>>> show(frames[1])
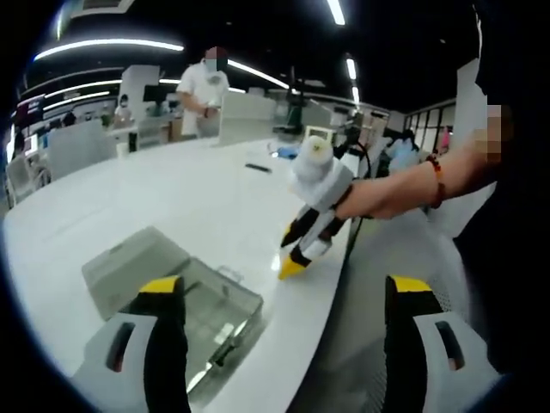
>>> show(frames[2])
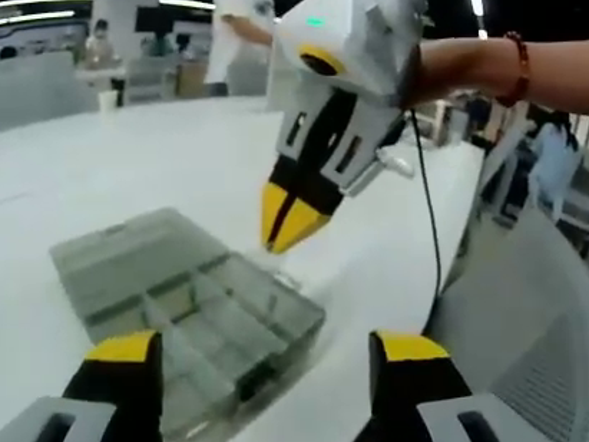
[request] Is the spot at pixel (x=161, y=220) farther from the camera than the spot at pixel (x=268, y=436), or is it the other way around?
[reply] the spot at pixel (x=161, y=220)
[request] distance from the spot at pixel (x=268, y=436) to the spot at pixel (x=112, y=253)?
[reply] approximately 237 millimeters
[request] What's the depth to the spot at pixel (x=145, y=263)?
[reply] approximately 274 millimeters
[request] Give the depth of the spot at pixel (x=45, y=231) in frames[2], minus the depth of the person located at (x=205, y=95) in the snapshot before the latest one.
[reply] -894 millimeters
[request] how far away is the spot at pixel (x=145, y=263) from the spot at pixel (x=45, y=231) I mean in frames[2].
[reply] approximately 195 millimeters
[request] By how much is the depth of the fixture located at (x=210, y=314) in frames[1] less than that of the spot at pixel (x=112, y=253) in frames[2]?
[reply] 91 millimeters
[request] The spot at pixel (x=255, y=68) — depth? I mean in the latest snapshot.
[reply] approximately 1491 millimeters
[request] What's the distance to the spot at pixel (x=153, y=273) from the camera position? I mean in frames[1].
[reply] approximately 197 millimeters
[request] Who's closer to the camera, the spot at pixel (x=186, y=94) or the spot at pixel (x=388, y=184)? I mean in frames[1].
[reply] the spot at pixel (x=388, y=184)
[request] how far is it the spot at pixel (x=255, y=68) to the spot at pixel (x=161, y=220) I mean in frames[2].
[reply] approximately 1415 millimeters
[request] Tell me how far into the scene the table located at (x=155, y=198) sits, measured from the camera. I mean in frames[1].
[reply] approximately 410 millimeters
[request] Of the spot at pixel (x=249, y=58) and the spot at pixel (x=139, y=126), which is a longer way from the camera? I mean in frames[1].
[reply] the spot at pixel (x=249, y=58)
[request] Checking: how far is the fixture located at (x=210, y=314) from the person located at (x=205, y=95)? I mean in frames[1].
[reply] approximately 1518 millimeters
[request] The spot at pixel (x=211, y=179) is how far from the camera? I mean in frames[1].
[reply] approximately 581 millimeters
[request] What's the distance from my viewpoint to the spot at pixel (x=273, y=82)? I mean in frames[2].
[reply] approximately 1099 millimeters
